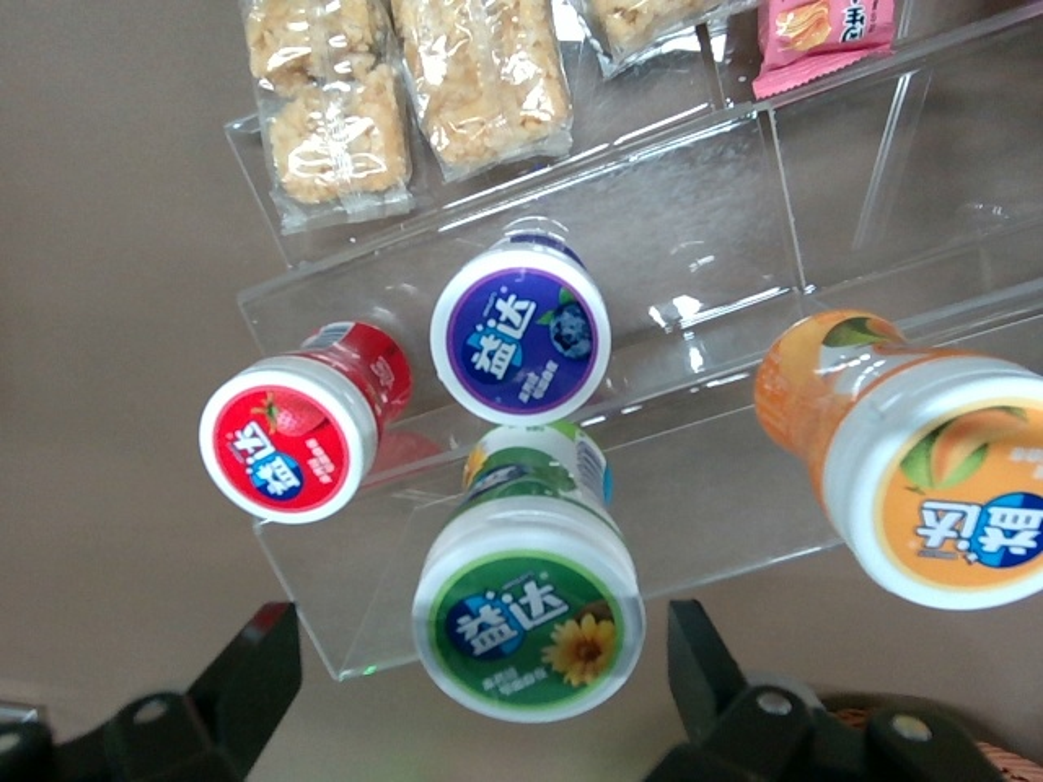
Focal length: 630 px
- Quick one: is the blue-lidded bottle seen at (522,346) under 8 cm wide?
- Yes.
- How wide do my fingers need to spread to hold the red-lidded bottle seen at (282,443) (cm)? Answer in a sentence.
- The true width of the red-lidded bottle seen at (282,443) is 5.2 cm.
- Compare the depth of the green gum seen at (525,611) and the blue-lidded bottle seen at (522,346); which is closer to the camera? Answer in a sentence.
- Of the green gum seen at (525,611) and the blue-lidded bottle seen at (522,346), the lower depth value goes to the green gum.
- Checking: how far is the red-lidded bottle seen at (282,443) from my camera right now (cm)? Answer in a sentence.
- The distance between the lens and the red-lidded bottle seen at (282,443) is 20.3 cm.
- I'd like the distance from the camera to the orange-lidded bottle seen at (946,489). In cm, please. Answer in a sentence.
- In this image, the depth of the orange-lidded bottle seen at (946,489) is roughly 13.0 cm.
